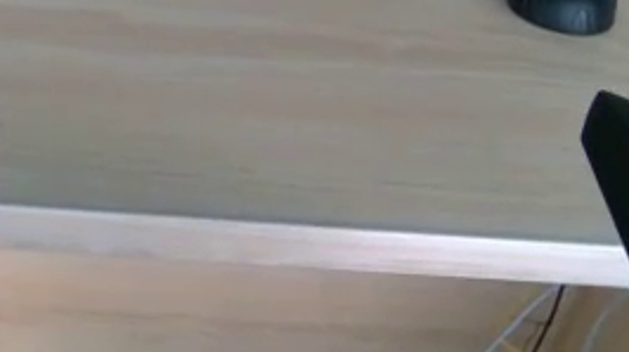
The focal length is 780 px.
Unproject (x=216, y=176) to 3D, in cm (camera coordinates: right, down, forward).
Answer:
(-3.3, 0.1, 26.1)

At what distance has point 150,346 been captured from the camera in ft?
3.20

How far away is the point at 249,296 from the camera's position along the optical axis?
92.8cm

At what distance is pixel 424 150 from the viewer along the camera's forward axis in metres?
0.29

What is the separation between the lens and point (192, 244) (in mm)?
246

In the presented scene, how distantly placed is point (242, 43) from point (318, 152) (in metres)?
0.08

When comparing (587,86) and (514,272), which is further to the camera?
(587,86)

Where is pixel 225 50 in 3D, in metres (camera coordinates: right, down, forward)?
(-0.038, -0.053, 0.328)

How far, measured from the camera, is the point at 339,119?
0.981 feet

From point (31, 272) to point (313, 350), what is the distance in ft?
1.20

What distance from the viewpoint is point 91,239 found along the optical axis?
24.2 centimetres

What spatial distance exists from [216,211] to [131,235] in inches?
1.10

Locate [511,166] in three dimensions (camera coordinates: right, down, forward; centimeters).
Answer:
(7.1, -0.3, 29.1)

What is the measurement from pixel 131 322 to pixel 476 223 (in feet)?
2.47

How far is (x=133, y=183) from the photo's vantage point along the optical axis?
252 millimetres

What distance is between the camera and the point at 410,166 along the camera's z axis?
282 mm

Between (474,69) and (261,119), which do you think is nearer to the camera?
(261,119)

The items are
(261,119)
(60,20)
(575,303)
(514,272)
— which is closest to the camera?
(514,272)

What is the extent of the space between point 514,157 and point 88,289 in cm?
70.5

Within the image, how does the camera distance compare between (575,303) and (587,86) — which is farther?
(575,303)

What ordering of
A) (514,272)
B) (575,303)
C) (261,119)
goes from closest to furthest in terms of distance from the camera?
(514,272) → (261,119) → (575,303)

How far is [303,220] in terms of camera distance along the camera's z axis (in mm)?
250

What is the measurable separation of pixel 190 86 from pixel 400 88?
86mm
